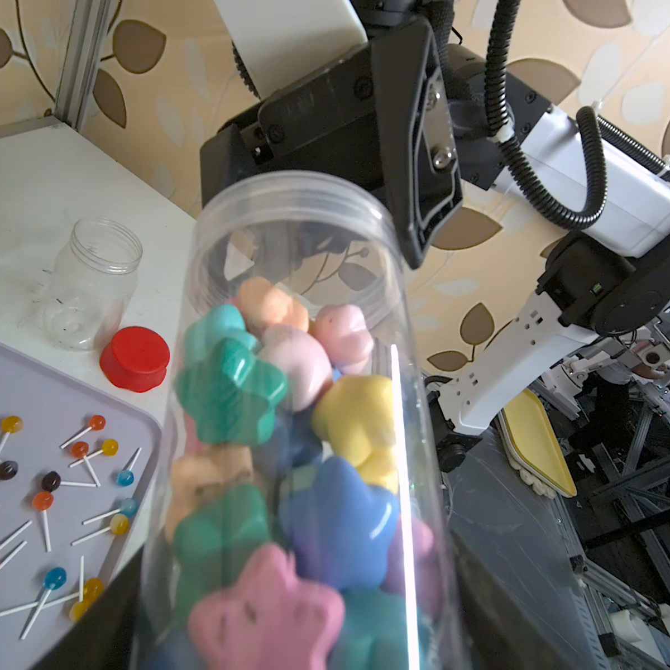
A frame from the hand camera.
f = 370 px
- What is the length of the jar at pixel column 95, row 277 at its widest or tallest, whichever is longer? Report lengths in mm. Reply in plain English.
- Lengthwise, the jar at pixel column 95, row 277 comes in at around 138 mm.
